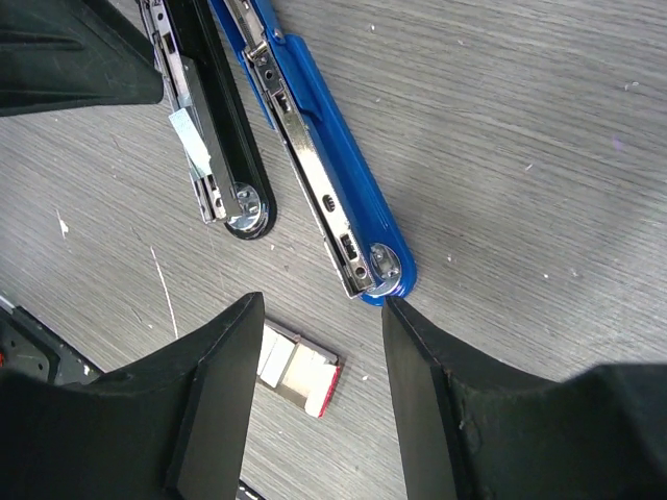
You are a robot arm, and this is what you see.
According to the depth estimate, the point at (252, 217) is 24.3 cm from the camera.
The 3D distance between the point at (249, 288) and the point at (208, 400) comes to 18.2 cm.
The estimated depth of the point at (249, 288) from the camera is 26.2 cm.
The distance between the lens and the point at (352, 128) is 21.7 cm.
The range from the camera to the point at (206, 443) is 8.1 cm.
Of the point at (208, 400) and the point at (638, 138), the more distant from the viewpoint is the point at (638, 138).
